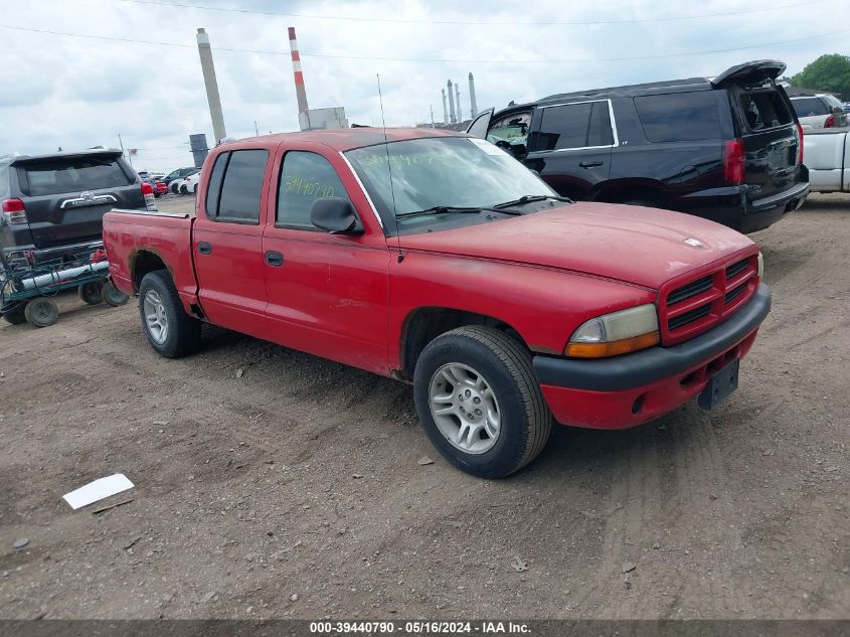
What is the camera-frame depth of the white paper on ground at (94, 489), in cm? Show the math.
Opposite edges: (66, 502), (128, 479)
Physical size across the line of sight ≈ 36.7 cm
Size in the image = √((128 − 66)² + (502 − 479)²) = 66 px
Focal length ≈ 690 px
Depth = focal length × physical size ÷ size in the image = 690 × 36.7 ÷ 66 = 383.7 cm
